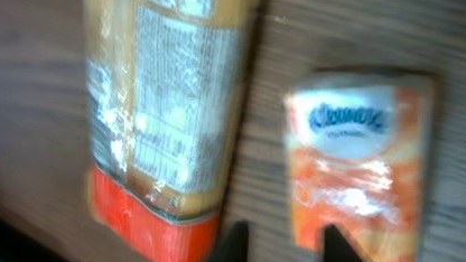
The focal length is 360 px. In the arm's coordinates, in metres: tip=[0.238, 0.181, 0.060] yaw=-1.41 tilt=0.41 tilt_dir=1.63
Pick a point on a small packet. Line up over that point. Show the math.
Small packet: pixel (356, 110)
Where the gripper would land: (334, 165)
Gap right in the picture ≈ 0.006 m
Gap up in the picture ≈ 0.022 m
Picture right, in the arm's axes = (cos(yaw), sin(yaw)) = (cos(-1.41), sin(-1.41)) = (0.160, -0.987)
Picture up, in the arm's axes = (-sin(yaw), cos(yaw)) = (0.987, 0.160)
Move = gap right × picture right + gap up × picture up = 0.006 × (0.160, -0.987) + 0.022 × (0.987, 0.160) = (0.023, -0.002) m
New position = tip + move = (0.238, 0.181) + (0.023, -0.002) = (0.261, 0.179) m
Distance to move = √(0.023² + (-0.002)²) = 0.023 m
Lined up to begin with (within 0.02 m)? 0.023 ≥ 0.02, so no
